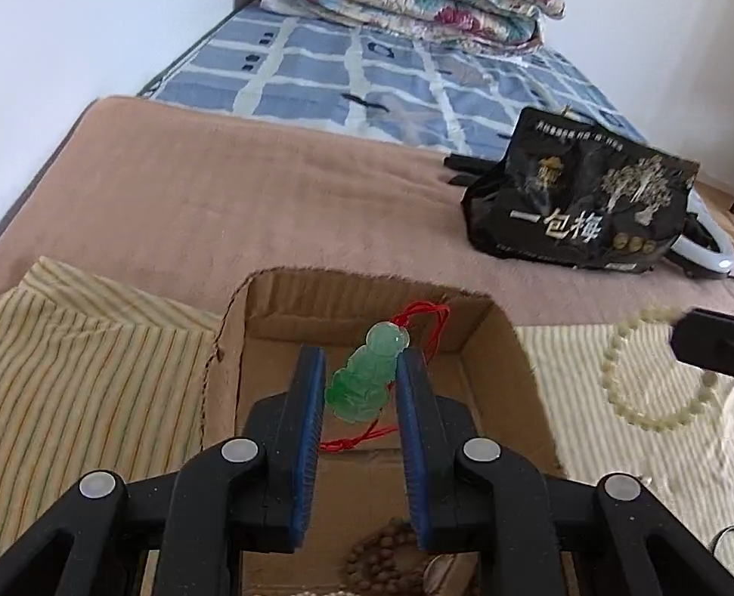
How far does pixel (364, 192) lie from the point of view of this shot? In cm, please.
45.7
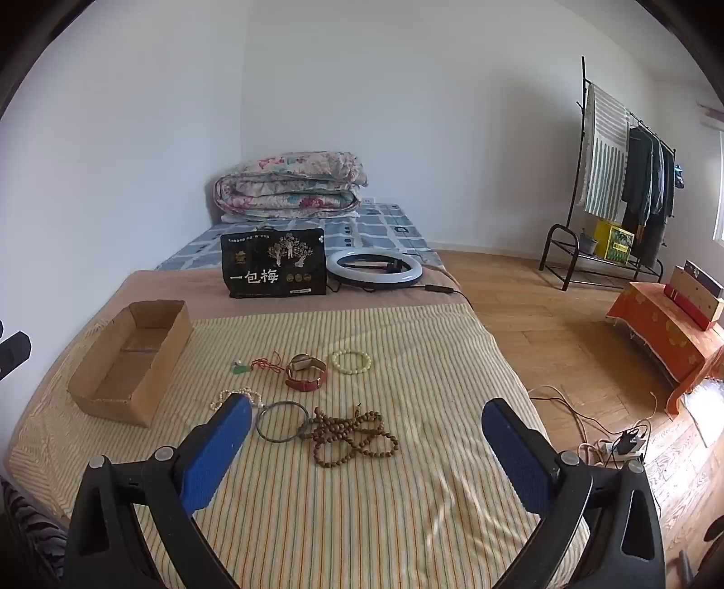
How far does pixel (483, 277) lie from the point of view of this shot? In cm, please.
154.4
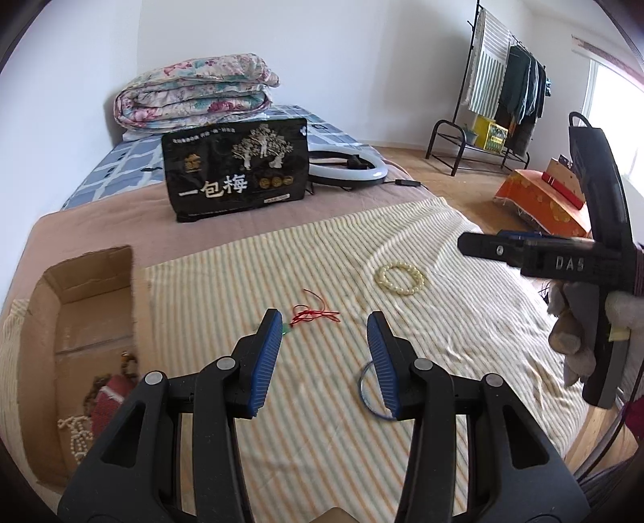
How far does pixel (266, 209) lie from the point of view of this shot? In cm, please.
40.8
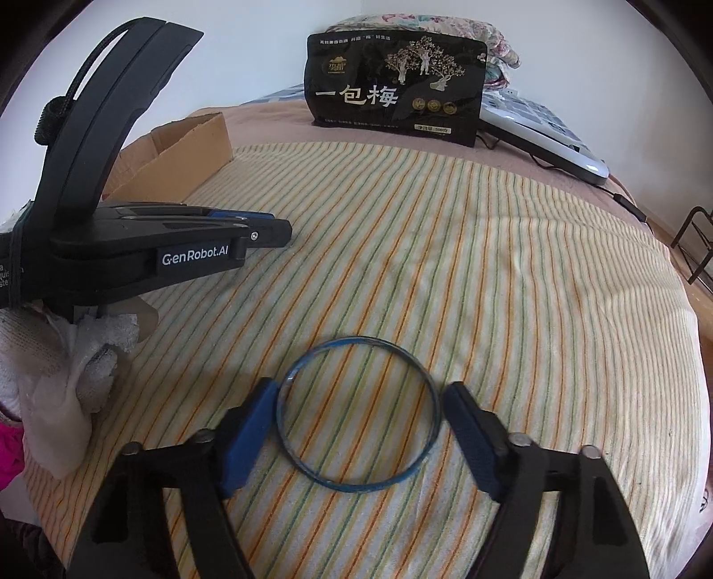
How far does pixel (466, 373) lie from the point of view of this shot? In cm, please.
11.6
